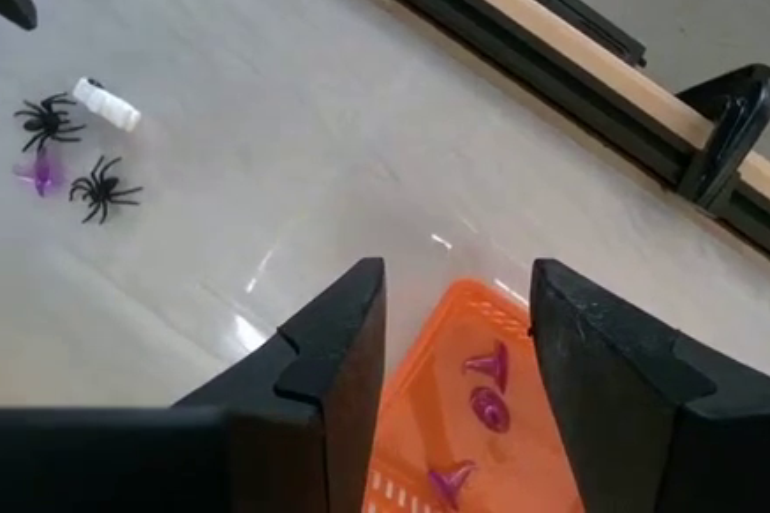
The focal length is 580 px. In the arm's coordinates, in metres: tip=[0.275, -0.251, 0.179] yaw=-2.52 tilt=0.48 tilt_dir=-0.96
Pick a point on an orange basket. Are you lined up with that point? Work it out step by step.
Orange basket: pixel (430, 436)
Spot straight below the gripper: (435, 272)
Gap right in the picture ≈ -0.001 m
Gap up in the picture ≈ -0.079 m
Picture right, in the arm's axes = (cos(yaw), sin(yaw)) = (cos(-2.52), sin(-2.52)) = (-0.813, -0.582)
Picture up, in the arm's axes = (-sin(yaw), cos(yaw)) = (0.582, -0.813)
Move = gap right × picture right + gap up × picture up = -0.001 × (-0.813, -0.582) + (-0.079) × (0.582, -0.813) = (-0.045, 0.065) m
New position = tip + move = (0.275, -0.251) + (-0.045, 0.065) = (0.230, -0.186) m
Distance to move = √((-0.045)² + 0.065²) = 0.079 m
Lined up (within 0.02 m)? 0.079 ≥ 0.02, so no
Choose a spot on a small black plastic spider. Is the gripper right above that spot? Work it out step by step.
Small black plastic spider: pixel (97, 185)
Spot straight below the gripper: (435, 272)
Gap right in the picture ≈ -0.165 m
Gap up in the picture ≈ 0.041 m
Picture right, in the arm's axes = (cos(yaw), sin(yaw)) = (cos(-2.52), sin(-2.52)) = (-0.813, -0.582)
Picture up, in the arm's axes = (-sin(yaw), cos(yaw)) = (0.582, -0.813)
Move = gap right × picture right + gap up × picture up = -0.165 × (-0.813, -0.582) + 0.041 × (0.582, -0.813) = (0.158, 0.063) m
New position = tip + move = (0.275, -0.251) + (0.158, 0.063) = (0.433, -0.188) m
Distance to move = √(0.158² + 0.063²) = 0.170 m
Lined up (within 0.02 m)? 0.170 ≥ 0.02, so no
